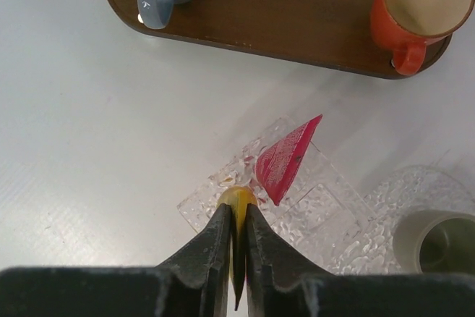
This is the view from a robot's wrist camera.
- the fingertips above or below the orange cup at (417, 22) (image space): below
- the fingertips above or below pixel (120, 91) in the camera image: below
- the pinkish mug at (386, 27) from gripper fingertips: 7.2 inches
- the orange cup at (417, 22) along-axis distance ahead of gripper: 5.6 inches
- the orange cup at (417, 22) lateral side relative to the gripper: right
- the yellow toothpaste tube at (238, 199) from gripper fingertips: 0.7 inches
